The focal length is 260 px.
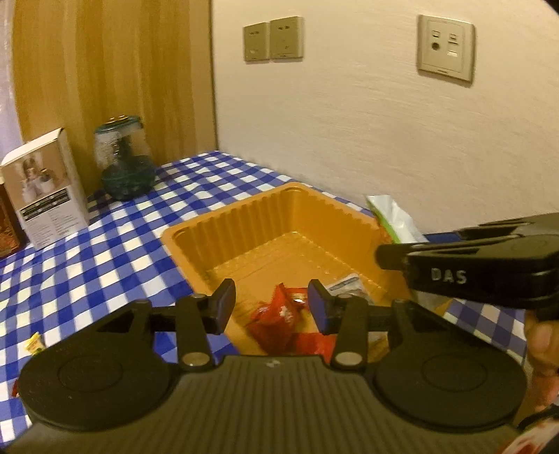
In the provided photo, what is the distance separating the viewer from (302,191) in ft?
1.214

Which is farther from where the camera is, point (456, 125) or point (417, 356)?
point (456, 125)

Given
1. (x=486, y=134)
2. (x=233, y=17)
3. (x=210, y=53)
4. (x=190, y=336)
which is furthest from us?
(x=210, y=53)

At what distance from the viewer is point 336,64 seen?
367 millimetres

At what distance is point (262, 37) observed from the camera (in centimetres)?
44.2

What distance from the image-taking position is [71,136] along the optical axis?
0.426 meters

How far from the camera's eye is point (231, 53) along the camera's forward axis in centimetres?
53.4

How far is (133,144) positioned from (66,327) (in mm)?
359

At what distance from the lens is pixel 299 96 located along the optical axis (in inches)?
17.84

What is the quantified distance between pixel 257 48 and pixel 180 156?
0.347 metres

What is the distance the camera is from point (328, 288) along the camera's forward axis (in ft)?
0.893

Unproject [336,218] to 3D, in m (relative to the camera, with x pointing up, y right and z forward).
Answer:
(0.003, 0.084, 0.331)

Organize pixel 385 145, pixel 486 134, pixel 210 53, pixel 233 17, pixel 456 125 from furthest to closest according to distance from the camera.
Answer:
1. pixel 210 53
2. pixel 233 17
3. pixel 385 145
4. pixel 456 125
5. pixel 486 134

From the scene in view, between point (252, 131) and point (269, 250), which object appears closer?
point (269, 250)

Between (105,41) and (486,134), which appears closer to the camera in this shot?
(486,134)

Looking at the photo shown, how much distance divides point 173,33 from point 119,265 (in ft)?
1.792

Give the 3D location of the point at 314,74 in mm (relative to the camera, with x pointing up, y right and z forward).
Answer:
(261, 76, 408)

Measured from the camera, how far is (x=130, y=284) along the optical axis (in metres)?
0.299

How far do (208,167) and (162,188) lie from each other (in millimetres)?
131

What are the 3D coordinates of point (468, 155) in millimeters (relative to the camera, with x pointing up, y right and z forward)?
(88, 269, 273)

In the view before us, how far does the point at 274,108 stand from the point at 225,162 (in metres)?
0.196

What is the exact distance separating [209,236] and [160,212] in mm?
187

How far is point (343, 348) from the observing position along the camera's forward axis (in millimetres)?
65
